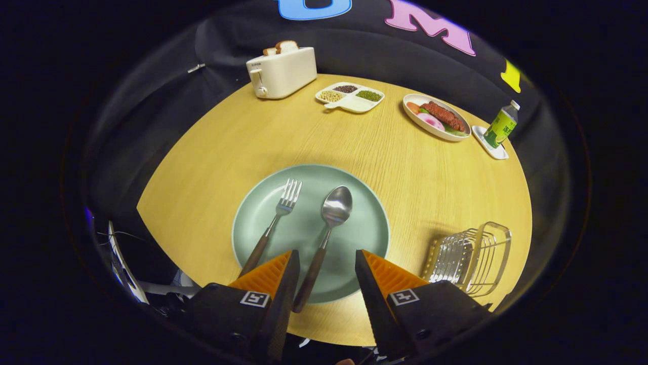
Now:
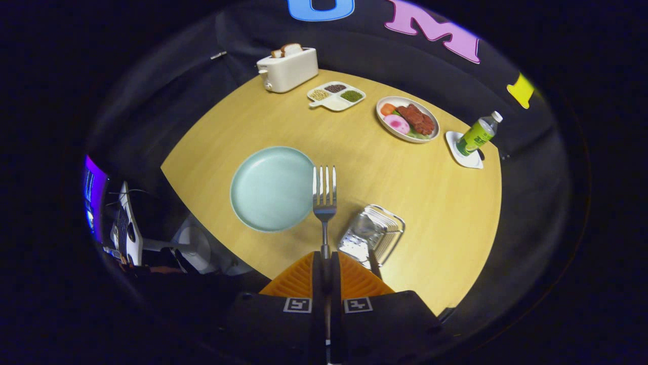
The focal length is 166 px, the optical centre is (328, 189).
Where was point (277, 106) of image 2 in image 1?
[277, 115]
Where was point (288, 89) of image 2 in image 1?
[287, 94]
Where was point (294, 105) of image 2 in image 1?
[301, 111]
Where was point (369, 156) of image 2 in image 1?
[422, 163]
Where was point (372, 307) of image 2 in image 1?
on the gripper
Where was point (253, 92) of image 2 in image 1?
[241, 103]
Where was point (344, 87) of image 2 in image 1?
[355, 87]
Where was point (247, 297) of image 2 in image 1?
on the gripper
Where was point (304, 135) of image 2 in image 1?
[329, 144]
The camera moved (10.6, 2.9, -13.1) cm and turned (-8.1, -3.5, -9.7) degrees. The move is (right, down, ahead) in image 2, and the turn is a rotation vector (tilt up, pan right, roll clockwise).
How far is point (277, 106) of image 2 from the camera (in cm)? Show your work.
Same point in image 1: (277, 115)
Lens distortion: too large to triangulate
Estimated depth ≈ 47.7 cm
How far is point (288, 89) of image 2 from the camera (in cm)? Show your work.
Same point in image 1: (287, 94)
Lens distortion: too large to triangulate
Estimated depth ≈ 49.1 cm
